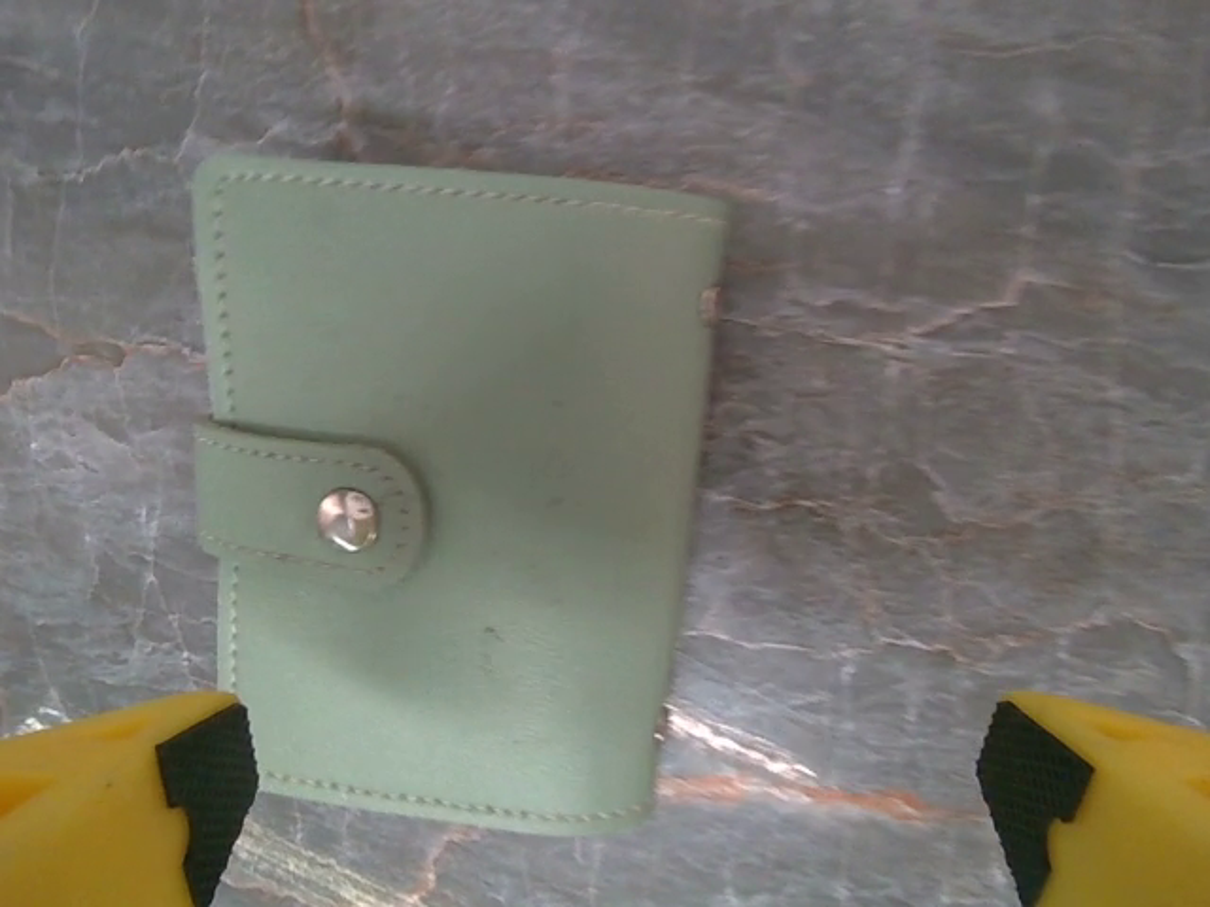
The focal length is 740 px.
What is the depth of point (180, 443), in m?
0.140
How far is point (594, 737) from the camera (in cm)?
12.4
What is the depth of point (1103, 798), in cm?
7.1
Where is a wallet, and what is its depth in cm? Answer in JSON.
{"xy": [460, 358], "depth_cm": 11.2}
